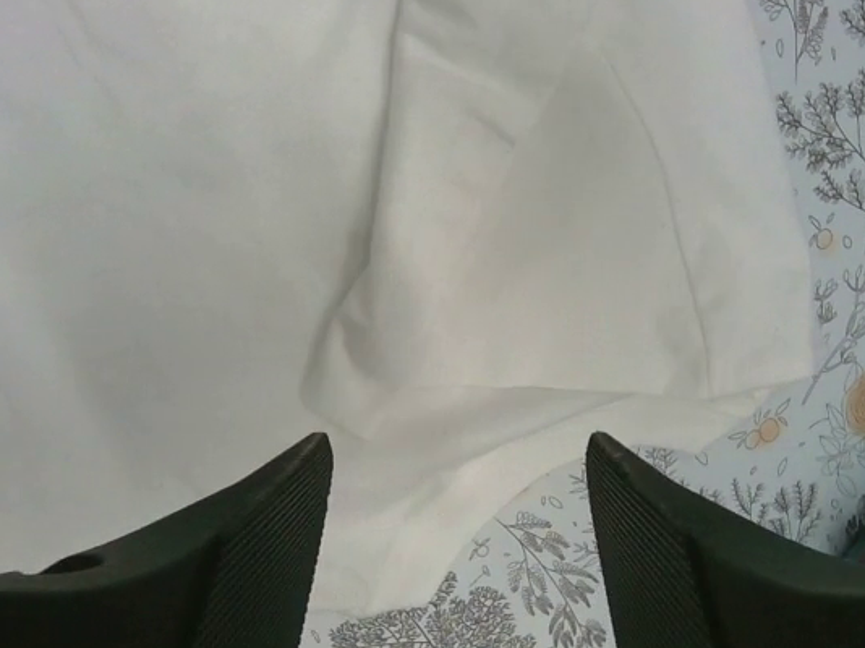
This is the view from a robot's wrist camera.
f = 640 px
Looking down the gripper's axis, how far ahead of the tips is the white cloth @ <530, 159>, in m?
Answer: 0.135 metres
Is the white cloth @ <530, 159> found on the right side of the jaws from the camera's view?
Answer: Yes
